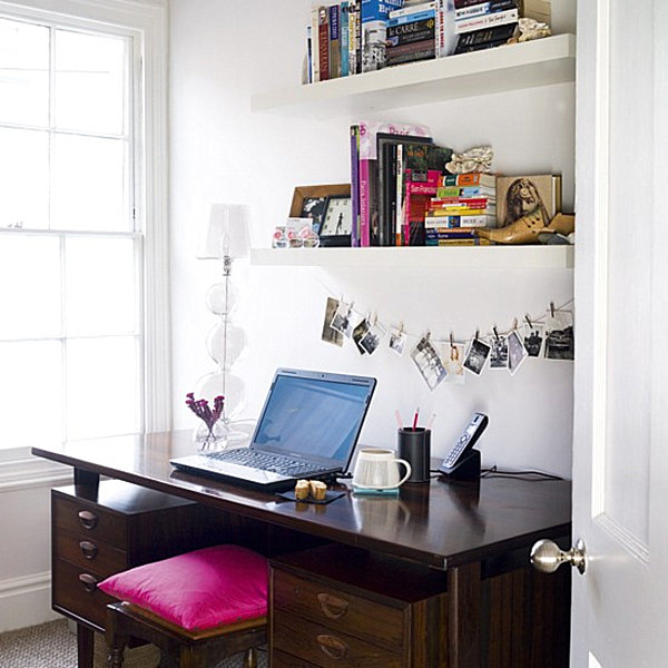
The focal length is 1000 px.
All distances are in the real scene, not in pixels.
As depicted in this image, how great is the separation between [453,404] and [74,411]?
1543mm

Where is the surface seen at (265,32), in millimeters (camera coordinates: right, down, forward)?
(-222, -978, 3252)

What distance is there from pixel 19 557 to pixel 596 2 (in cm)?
281

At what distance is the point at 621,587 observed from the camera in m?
1.22

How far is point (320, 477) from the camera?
240 centimetres

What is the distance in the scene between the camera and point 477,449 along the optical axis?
263 cm

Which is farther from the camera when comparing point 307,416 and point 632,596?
point 307,416

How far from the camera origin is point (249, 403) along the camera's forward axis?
3391 mm

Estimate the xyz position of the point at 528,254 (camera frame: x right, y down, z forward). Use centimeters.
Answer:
(42, -17, 219)

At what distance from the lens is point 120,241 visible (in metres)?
3.67

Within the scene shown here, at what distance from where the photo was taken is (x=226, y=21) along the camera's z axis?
3.41 meters

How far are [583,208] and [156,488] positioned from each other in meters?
1.42

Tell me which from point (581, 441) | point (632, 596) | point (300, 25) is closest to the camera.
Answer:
point (632, 596)

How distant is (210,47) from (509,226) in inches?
63.7

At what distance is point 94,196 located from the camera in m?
3.61

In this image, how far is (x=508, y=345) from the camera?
255 cm

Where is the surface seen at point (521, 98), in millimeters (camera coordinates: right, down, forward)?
(465, -584, 2484)

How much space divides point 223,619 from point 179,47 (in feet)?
7.23

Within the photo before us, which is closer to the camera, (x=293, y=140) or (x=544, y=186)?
(x=544, y=186)

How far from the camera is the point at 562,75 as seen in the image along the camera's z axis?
7.52 feet

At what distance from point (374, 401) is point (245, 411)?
24.8 inches

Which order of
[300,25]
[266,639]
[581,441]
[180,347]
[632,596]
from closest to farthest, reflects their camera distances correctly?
[632,596], [581,441], [266,639], [300,25], [180,347]
